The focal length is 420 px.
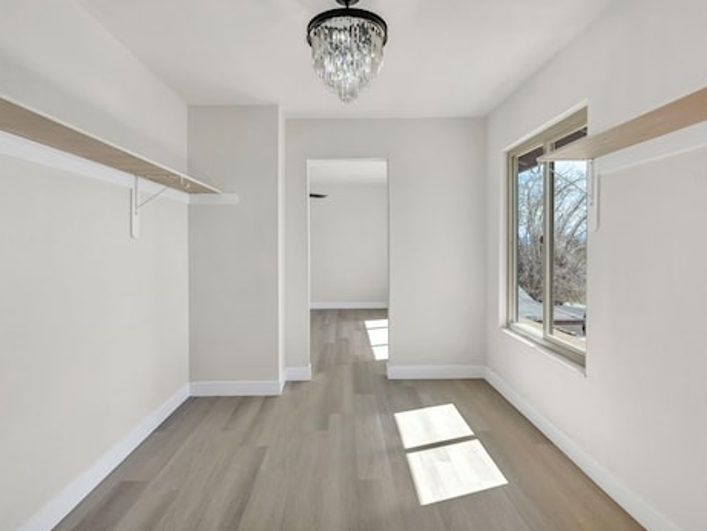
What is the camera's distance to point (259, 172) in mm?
3636

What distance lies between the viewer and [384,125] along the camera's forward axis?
4.04 m

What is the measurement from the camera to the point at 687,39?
166 cm

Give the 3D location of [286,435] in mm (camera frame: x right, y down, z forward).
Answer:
(-467, 1159, 2922)

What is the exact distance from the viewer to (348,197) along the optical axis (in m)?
9.11

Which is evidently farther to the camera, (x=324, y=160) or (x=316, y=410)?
(x=324, y=160)

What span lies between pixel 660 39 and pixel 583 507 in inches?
86.1

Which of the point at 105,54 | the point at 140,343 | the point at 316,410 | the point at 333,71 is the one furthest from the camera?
the point at 316,410

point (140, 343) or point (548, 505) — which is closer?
point (548, 505)

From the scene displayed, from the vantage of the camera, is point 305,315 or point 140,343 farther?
point 305,315

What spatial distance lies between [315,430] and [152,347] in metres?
1.29

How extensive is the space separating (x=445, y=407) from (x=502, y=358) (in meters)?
0.70

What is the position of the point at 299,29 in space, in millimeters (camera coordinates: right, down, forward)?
(-300, -1309, 2286)

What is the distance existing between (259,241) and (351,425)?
1.68 metres

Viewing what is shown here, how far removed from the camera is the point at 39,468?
1.85 m

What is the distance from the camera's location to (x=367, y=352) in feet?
17.3

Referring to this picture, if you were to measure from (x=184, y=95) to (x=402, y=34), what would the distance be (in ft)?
6.35

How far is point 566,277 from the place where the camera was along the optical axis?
292 centimetres

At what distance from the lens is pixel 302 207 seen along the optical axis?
404 centimetres

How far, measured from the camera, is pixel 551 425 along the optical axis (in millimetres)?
2818

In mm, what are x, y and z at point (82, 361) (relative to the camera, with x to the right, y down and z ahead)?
(-1379, 483, 2127)

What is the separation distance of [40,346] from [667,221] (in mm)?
2745

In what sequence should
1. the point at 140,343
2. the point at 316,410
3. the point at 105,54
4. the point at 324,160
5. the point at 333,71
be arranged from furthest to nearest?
the point at 324,160 → the point at 316,410 → the point at 140,343 → the point at 105,54 → the point at 333,71
